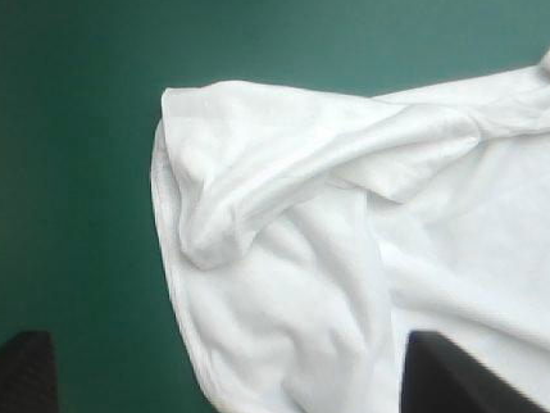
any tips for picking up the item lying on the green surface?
Pinch a raised fold and lift slowly so it doesn't bunch up further.
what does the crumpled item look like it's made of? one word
Fabric
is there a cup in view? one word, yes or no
No
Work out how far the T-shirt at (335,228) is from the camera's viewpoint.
37.2cm.
